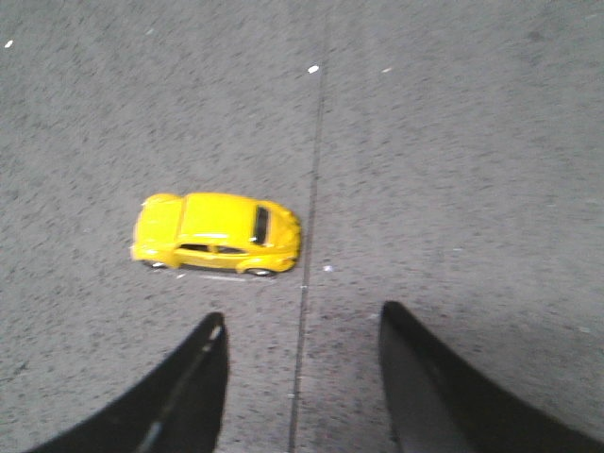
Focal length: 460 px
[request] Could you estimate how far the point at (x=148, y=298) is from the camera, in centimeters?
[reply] 30.0
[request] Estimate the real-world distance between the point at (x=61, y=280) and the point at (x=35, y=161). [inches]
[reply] 4.1
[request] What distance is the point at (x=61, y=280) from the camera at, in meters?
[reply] 0.309
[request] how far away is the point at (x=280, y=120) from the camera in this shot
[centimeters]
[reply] 35.8
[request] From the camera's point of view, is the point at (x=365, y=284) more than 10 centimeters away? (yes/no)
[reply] yes
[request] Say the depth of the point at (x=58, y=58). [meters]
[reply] 0.402
